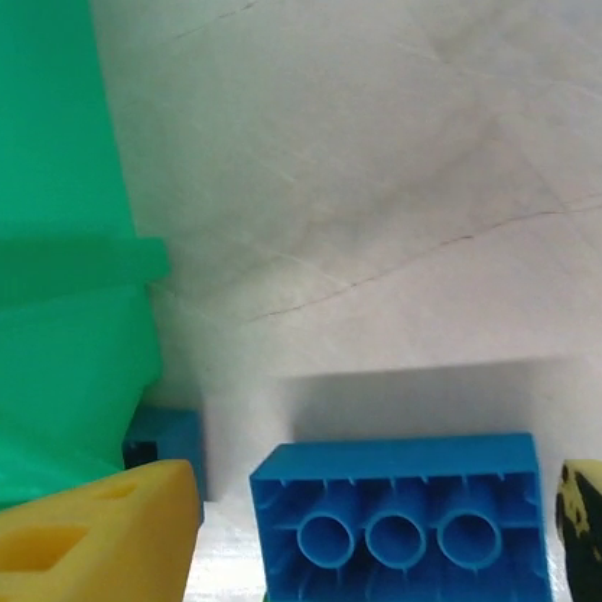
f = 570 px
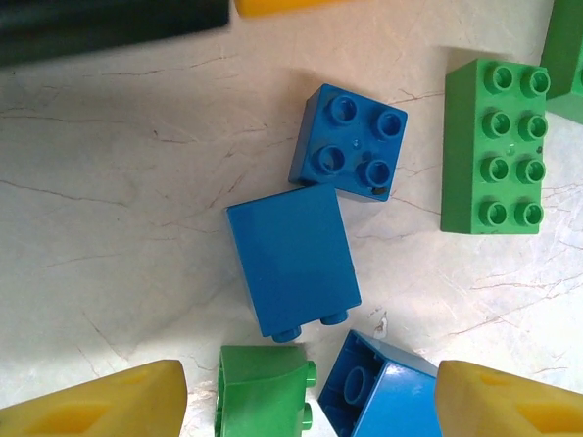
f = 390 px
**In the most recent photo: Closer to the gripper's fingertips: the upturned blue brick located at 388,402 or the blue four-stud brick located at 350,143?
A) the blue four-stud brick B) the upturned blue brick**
B

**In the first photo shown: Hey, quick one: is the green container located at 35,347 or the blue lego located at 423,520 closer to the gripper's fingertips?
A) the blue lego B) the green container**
A

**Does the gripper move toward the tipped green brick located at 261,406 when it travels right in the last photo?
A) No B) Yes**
A

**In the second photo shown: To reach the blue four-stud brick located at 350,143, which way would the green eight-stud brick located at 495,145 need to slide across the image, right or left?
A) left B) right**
A

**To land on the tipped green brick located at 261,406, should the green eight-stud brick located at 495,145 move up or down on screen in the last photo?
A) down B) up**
A

